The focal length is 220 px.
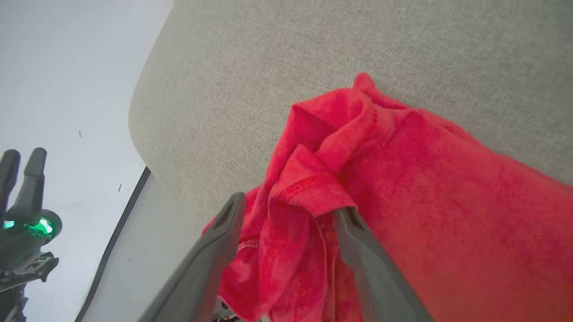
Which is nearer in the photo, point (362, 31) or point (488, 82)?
point (488, 82)

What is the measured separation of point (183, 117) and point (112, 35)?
69.0cm

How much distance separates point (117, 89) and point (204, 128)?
2.260ft

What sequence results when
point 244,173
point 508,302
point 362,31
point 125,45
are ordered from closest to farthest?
point 508,302, point 362,31, point 244,173, point 125,45

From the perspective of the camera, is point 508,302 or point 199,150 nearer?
point 508,302

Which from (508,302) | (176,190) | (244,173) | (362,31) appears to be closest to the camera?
(508,302)

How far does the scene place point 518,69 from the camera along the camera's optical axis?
0.113 metres

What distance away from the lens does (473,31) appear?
0.127 m

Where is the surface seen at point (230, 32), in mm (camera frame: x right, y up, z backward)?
(-64, 152, -257)

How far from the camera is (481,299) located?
0.103 m

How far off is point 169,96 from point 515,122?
0.357m

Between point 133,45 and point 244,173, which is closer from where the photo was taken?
point 244,173

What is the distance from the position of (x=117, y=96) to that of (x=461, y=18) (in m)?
0.906

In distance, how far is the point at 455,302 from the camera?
10.7 cm

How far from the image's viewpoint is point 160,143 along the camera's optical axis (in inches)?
12.08

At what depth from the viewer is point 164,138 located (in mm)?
303

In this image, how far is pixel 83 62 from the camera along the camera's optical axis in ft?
2.162

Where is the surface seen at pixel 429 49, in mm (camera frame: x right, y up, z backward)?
(94, 72, -138)

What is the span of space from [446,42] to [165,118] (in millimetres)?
322

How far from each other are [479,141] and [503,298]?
7.9 cm

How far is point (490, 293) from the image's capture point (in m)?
0.102

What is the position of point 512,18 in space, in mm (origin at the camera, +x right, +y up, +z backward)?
(133, 84, -118)

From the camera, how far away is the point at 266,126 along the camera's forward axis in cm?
20.1
